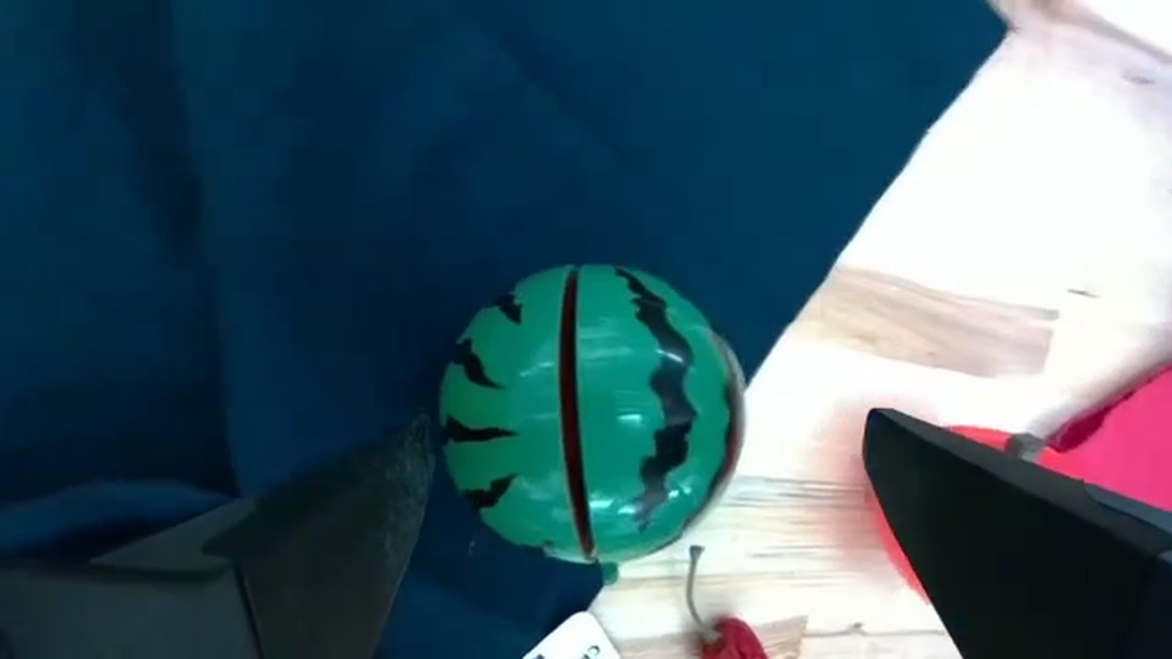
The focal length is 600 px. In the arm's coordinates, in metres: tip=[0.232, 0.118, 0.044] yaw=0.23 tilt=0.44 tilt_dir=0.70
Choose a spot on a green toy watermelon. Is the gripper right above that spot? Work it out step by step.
Green toy watermelon: pixel (592, 394)
Going straight down, the gripper lands at: (646, 438)
Gap right in the image ≈ -0.013 m
Gap up in the image ≈ 0.010 m
Image right, in the arm's axes = (cos(yaw), sin(yaw)) = (cos(0.23), sin(0.23)) = (0.974, 0.228)
Image up, in the arm's axes = (-sin(yaw), cos(yaw)) = (-0.228, 0.974)
Move = gap right × image right + gap up × image up = -0.013 × (0.974, 0.228) + 0.010 × (-0.228, 0.974) = (-0.015, 0.007) m
Goal = tip + move = (0.232, 0.118) + (-0.015, 0.007) = (0.217, 0.125) m
Length of the move = √((-0.015)² + 0.007²) = 0.017 m
Lined up (within 0.02 m)? 0.017 < 0.02, so yes
